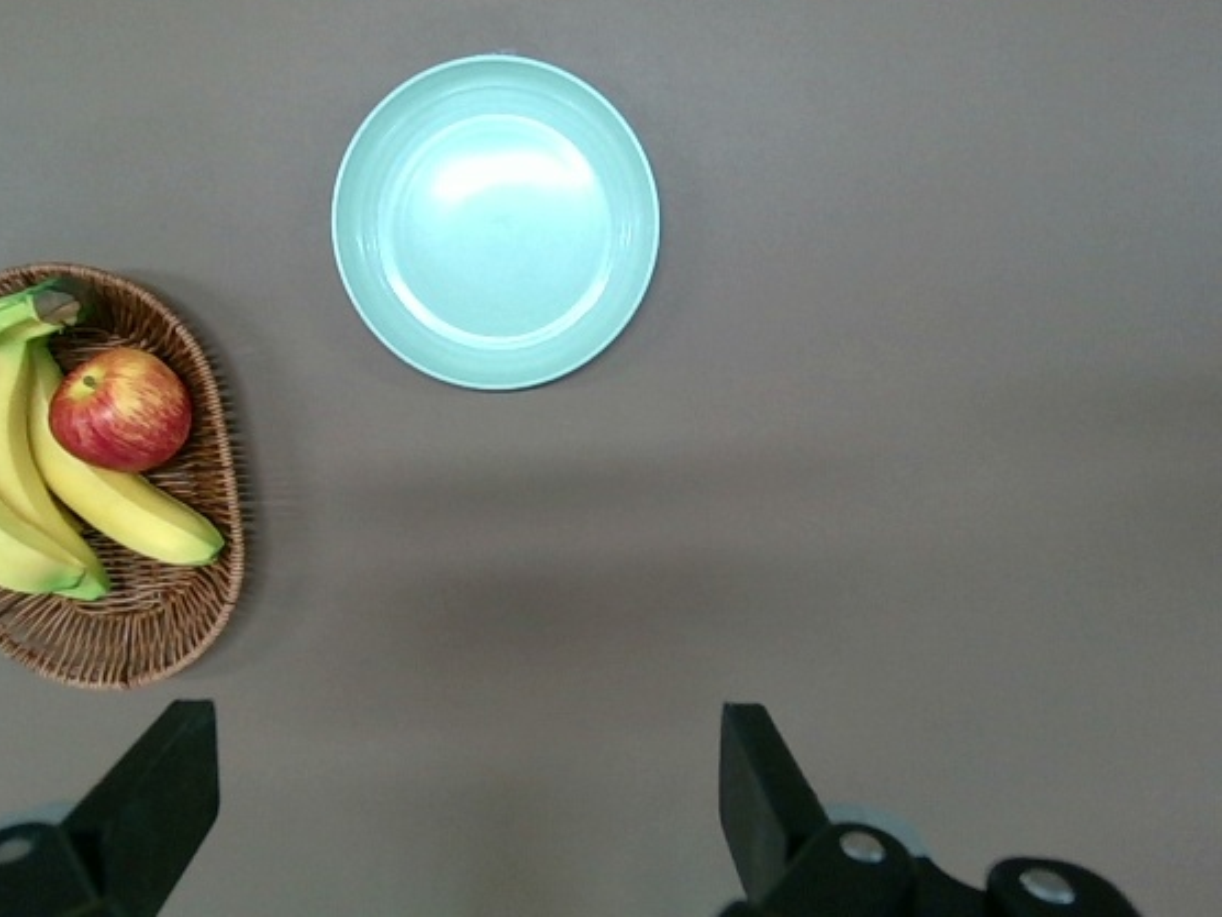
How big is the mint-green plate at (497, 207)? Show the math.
Actual size ≈ 19.9 cm
Edges: (495, 56), (495, 388)
Size in pixels = 388 − 56 = 332 px
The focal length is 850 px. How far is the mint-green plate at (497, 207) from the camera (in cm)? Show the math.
Distance from the camera = focal length × actual size ÷ size in pixels = 850 × 19.9 ÷ 332 = 50.9 cm
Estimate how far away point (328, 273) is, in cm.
54.6
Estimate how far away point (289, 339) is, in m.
0.553
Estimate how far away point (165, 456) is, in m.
0.528
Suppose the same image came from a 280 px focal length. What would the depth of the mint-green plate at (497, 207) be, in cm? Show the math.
Distance from the camera = focal length × actual size ÷ size in pixels = 280 × 19.9 ÷ 332 = 16.8 cm
